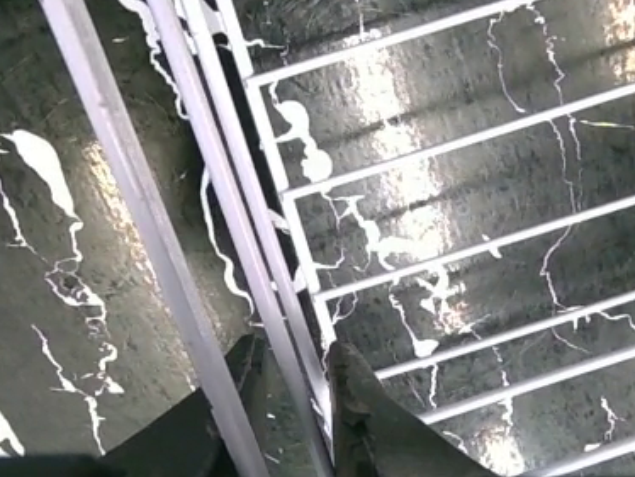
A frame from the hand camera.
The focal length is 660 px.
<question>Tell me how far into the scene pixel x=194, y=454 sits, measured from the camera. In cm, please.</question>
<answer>8.1 cm</answer>
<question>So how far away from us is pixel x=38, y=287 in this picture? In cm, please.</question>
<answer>19.1 cm</answer>
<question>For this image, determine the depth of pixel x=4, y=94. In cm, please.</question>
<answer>17.3 cm</answer>
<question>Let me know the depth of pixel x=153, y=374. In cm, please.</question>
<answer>20.5 cm</answer>
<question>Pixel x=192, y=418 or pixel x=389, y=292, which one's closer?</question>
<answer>Pixel x=192, y=418</answer>
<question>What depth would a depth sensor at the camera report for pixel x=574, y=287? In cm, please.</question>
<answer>21.8 cm</answer>
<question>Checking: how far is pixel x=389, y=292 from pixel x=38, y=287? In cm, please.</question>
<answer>10.5 cm</answer>
